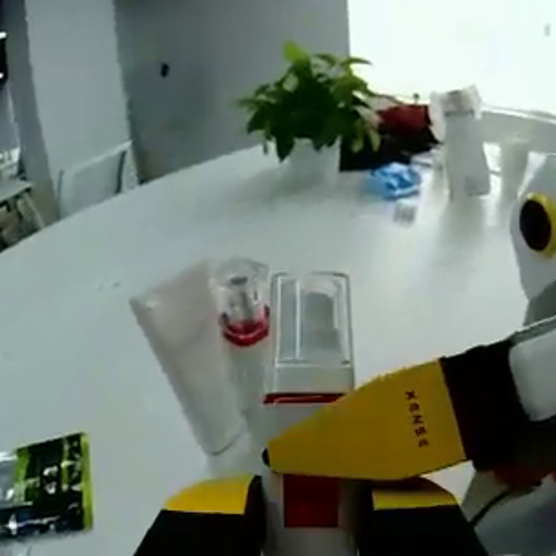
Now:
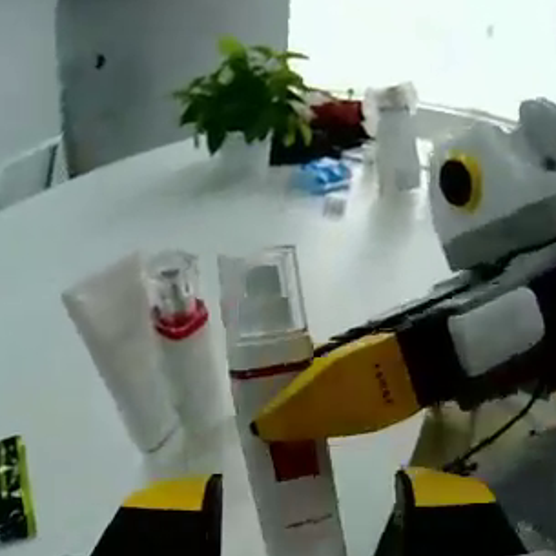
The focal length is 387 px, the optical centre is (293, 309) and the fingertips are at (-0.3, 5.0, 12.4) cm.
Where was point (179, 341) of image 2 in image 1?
[247, 348]
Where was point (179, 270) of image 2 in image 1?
[247, 278]
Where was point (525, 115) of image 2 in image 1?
out of view
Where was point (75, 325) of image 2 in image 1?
[143, 330]
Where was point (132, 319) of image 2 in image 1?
[199, 326]
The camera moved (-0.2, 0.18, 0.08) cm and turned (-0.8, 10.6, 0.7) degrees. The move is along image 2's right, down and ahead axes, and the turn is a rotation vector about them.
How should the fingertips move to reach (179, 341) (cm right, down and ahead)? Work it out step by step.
In image 1: (247, 348)
Lens distortion: small
Without the rotation = (247, 348) rotated by (0.8, -10.6, -0.7) degrees = (172, 345)
Disparity in x = 172 - 179 = -7 px, too small to triangulate
Estimated depth ≈ 26.2 cm
Right of the camera ≈ -8.0 cm
Down from the camera ≈ 2.3 cm
From the fingertips = (right, down, depth) - fingertips = (-8.0, 2.3, 26.2) - (-0.3, 5.0, 12.4) = (-7.7, -2.7, 13.8) cm
Would the fingertips close on that exact spot? no
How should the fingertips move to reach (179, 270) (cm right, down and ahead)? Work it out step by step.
In image 1: (247, 278)
Lens distortion: small
Without the rotation = (247, 278) rotated by (0.8, -10.6, -0.7) degrees = (171, 272)
Disparity in x = 171 - 179 = -8 px, too small to triangulate
Estimated depth ≈ 25.2 cm
Right of the camera ≈ -7.7 cm
Down from the camera ≈ -2.6 cm
From the fingertips = (right, down, depth) - fingertips = (-7.7, -2.6, 25.2) - (-0.3, 5.0, 12.4) = (-7.4, -7.6, 12.8) cm
Would the fingertips close on that exact spot? no
